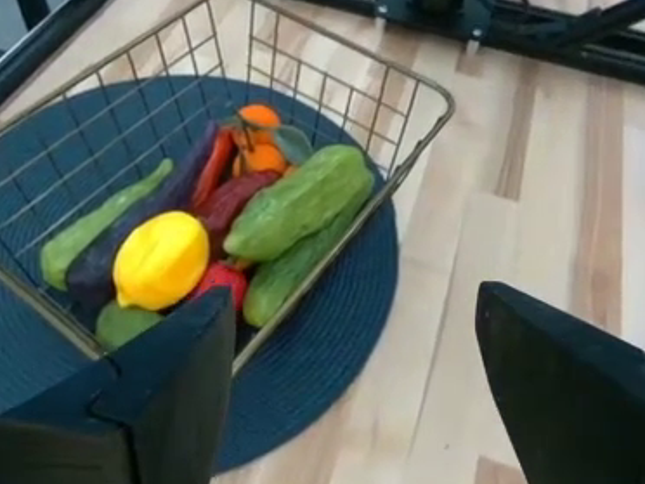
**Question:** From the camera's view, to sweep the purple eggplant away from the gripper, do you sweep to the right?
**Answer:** No

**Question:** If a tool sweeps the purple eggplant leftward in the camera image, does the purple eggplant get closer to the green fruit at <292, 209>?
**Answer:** No

